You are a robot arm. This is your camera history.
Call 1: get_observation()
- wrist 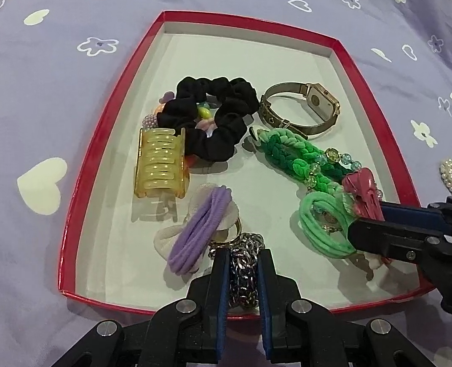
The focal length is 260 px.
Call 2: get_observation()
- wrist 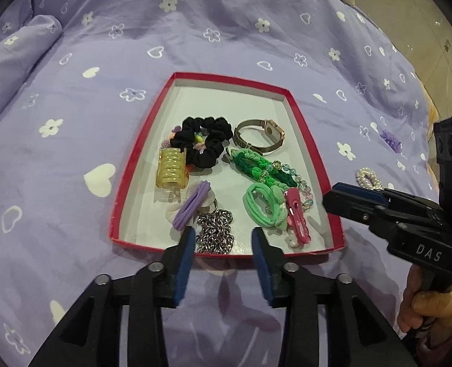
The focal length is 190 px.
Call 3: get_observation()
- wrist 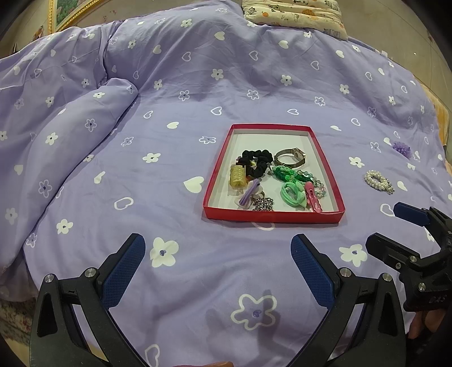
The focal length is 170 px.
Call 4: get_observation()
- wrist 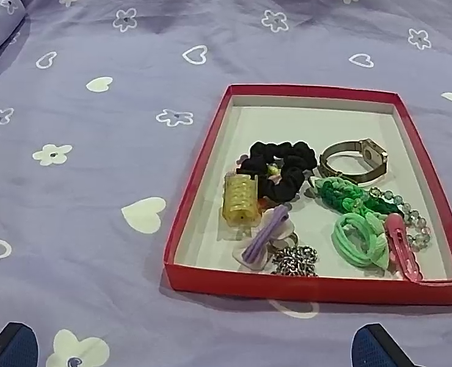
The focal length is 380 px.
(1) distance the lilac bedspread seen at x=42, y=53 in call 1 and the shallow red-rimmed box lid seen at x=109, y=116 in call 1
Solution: about 0.15 m
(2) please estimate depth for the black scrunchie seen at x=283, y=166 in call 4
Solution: about 0.33 m
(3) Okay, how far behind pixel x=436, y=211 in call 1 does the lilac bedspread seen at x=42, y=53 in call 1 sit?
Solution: about 0.08 m
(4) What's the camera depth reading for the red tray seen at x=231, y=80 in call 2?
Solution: about 0.29 m
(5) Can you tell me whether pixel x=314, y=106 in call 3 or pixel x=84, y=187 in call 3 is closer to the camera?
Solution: pixel x=84, y=187 in call 3
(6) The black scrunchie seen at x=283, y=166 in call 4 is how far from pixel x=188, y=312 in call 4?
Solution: about 0.16 m
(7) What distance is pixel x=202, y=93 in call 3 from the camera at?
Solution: about 0.53 m
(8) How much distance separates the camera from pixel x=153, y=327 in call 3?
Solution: about 0.14 m
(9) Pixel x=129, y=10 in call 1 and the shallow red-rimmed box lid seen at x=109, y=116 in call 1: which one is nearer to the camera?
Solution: the shallow red-rimmed box lid seen at x=109, y=116 in call 1
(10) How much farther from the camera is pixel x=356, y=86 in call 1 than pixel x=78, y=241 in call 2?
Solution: 0.10 m
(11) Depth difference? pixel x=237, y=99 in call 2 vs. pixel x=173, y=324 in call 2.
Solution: about 0.19 m
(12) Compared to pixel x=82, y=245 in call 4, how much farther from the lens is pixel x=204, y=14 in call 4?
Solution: about 0.27 m
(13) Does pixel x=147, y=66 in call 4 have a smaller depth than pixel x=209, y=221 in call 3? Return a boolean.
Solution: false
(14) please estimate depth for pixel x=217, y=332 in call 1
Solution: about 0.07 m
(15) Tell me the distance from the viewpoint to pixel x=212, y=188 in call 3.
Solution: about 0.29 m
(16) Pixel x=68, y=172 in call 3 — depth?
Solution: about 0.35 m
